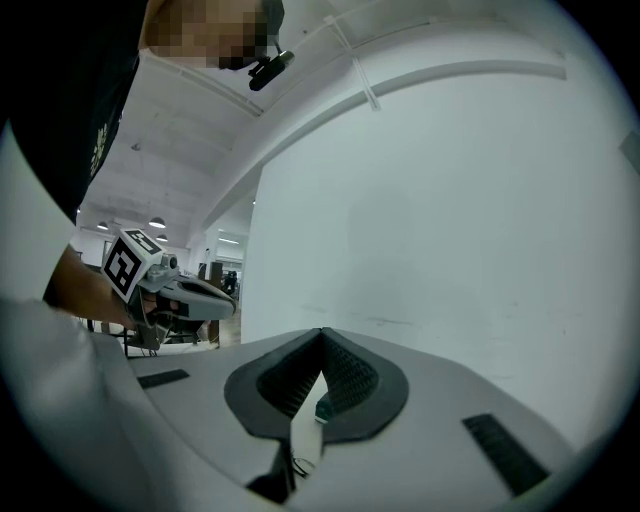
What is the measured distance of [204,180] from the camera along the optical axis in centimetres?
337.8

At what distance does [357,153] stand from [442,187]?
39.2 cm

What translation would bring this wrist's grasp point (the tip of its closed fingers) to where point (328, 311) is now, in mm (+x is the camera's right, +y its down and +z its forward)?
(30, 169, 454)

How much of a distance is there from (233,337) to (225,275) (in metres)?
3.31

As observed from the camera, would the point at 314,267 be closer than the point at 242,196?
Yes

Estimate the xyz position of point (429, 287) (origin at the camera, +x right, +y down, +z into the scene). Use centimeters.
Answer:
(29.9, 9.4, 36.7)

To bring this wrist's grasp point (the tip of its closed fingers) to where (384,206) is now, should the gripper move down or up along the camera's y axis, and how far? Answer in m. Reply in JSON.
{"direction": "up", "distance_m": 0.217}

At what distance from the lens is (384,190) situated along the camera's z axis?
0.49m

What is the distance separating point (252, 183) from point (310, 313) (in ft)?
5.01

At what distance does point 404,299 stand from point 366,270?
15.2cm

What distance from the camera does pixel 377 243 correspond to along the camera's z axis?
0.49 m

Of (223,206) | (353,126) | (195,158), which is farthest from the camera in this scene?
(195,158)

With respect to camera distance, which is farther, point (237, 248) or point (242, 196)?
point (237, 248)

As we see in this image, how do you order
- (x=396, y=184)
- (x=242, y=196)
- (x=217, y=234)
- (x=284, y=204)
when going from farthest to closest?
(x=217, y=234) > (x=242, y=196) > (x=284, y=204) > (x=396, y=184)

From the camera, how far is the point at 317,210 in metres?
0.68

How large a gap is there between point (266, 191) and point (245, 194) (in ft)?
3.00

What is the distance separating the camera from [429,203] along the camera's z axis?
0.40 m

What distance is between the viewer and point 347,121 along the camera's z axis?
0.67 meters

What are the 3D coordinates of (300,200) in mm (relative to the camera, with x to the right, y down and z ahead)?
(-117, -284, 771)

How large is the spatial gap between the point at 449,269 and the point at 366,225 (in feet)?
0.98

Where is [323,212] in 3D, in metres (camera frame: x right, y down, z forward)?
(0.004, -0.184, 0.657)

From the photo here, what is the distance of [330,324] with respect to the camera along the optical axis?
0.54 meters

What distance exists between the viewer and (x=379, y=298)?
0.45 meters

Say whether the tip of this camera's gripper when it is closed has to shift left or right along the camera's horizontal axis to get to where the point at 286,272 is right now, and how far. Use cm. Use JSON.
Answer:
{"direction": "left", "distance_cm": 17.5}

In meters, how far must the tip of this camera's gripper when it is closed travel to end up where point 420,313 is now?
0.40

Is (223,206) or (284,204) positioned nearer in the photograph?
(284,204)

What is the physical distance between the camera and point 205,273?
2700 millimetres
